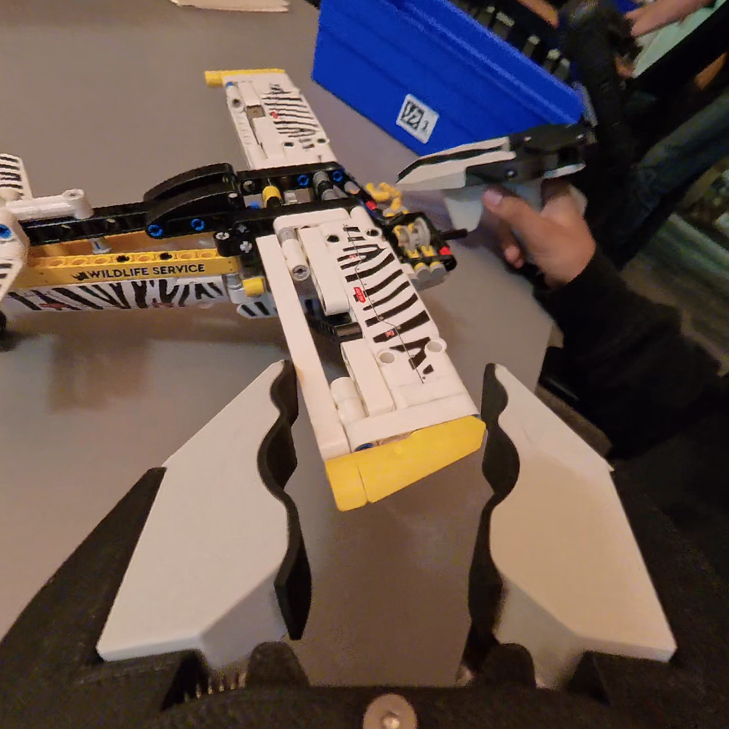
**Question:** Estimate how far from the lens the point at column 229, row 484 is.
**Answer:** Somewhere near 3.4 inches.

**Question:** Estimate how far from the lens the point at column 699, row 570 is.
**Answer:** Somewhere near 2.5 inches.

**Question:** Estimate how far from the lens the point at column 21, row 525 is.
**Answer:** Somewhere near 6.8 inches.

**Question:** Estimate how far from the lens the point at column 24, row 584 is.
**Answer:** Somewhere near 6.3 inches.

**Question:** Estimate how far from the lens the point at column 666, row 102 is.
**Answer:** Somewhere near 77.6 inches.

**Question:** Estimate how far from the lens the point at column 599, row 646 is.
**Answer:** Somewhere near 2.2 inches.

